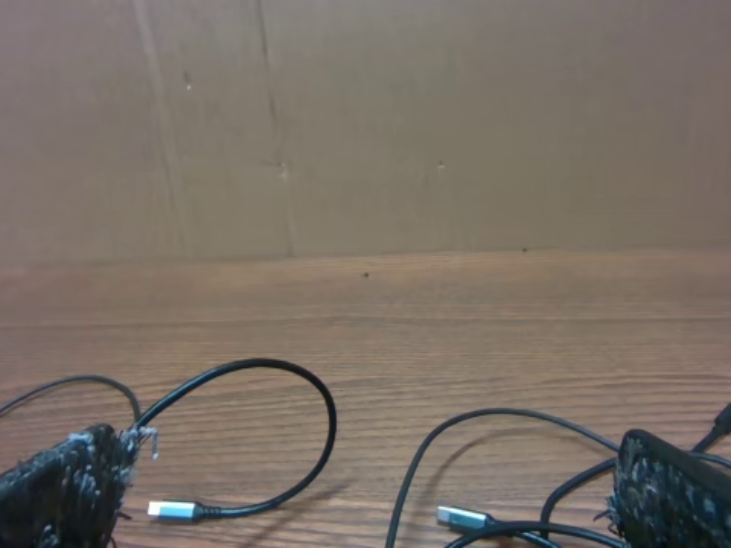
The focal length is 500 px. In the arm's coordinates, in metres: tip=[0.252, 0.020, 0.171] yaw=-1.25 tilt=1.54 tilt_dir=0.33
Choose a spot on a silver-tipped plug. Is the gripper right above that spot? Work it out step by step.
Silver-tipped plug: pixel (175, 507)
Spot straight below the gripper: below the image
Error right in the image ~ -0.135 m
Error up in the image ~ 0.132 m
Image right, in the arm's axes = (cos(yaw), sin(yaw)) = (cos(-1.25), sin(-1.25)) = (0.315, -0.949)
Image up, in the arm's axes = (-sin(yaw), cos(yaw)) = (0.949, 0.315)
Move = error right * image right + error up * image up = -0.135 * (0.315, -0.949) + 0.132 * (0.949, 0.315) = (0.083, 0.170) m
Goal = tip + move = (0.252, 0.020) + (0.083, 0.170) = (0.335, 0.190) m
Length of the move = sqrt(0.083**2 + 0.170**2) = 0.189 m
Lined up (within 0.02 m)? 0.189 >= 0.02, so no
